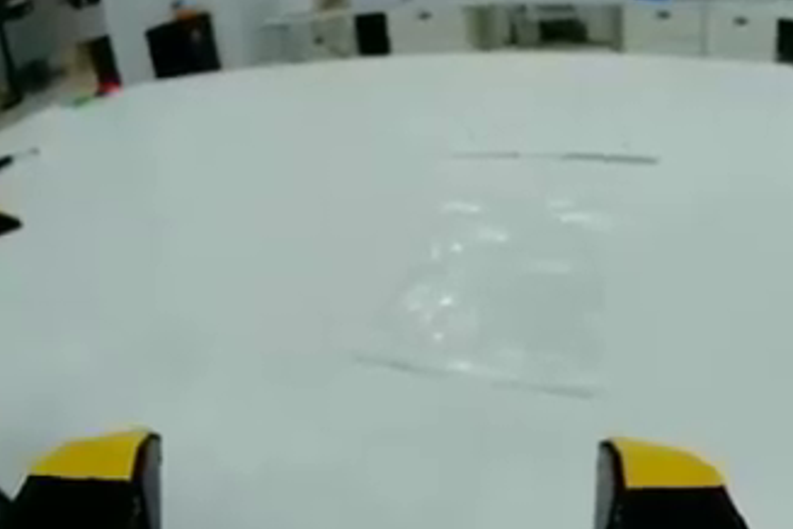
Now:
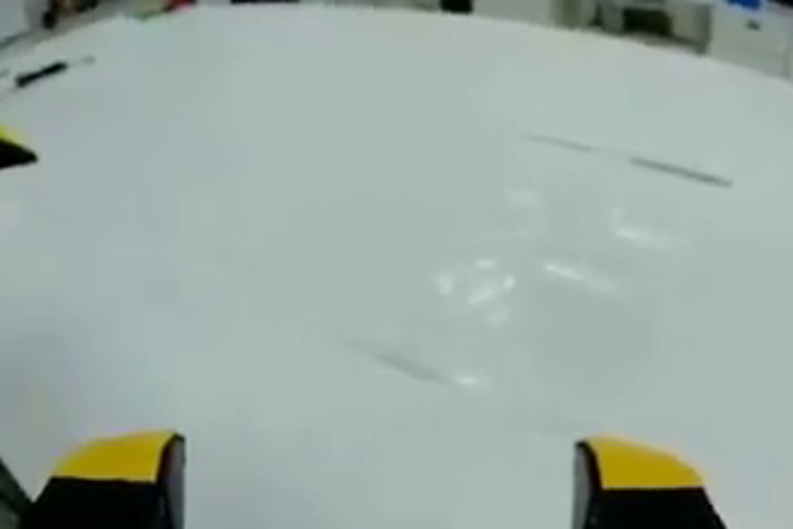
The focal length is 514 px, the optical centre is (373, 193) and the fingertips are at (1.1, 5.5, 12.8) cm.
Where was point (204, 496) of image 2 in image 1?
[183, 509]
